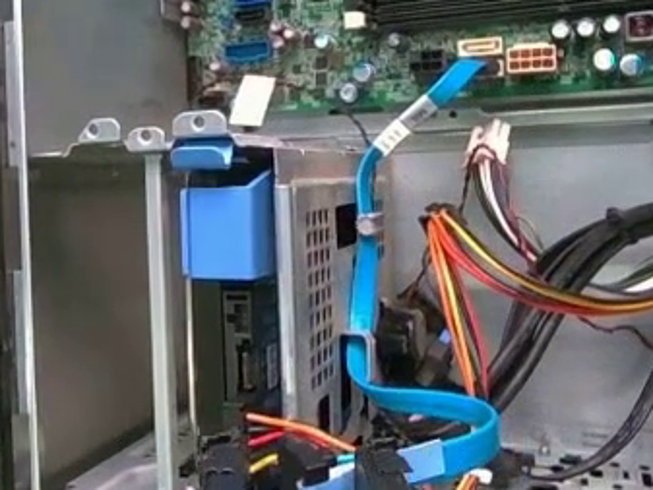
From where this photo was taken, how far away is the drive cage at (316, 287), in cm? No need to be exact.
26 cm
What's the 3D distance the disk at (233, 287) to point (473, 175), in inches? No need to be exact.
6 in
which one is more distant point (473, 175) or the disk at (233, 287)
Point (473, 175)
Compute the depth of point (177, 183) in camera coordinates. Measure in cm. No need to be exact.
24 cm
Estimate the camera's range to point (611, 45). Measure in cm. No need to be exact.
32 cm
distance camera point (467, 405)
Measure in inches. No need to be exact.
9 in
